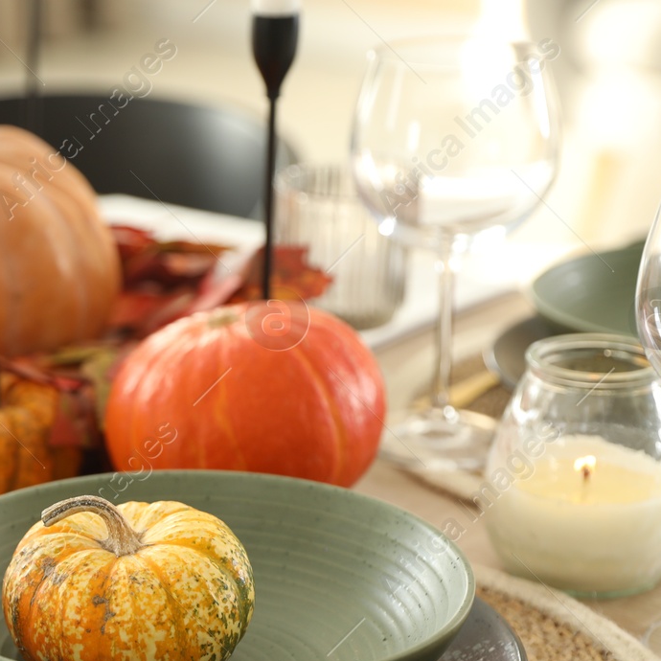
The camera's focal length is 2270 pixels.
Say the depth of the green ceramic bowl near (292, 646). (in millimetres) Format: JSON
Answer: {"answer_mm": 941}
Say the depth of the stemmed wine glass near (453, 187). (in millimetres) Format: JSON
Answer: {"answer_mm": 1184}
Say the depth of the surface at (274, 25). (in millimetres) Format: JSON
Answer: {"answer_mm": 1181}
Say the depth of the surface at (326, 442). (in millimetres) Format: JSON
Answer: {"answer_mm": 1101}
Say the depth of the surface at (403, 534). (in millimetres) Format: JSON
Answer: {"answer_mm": 952}
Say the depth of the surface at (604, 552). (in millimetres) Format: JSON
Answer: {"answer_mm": 1032}
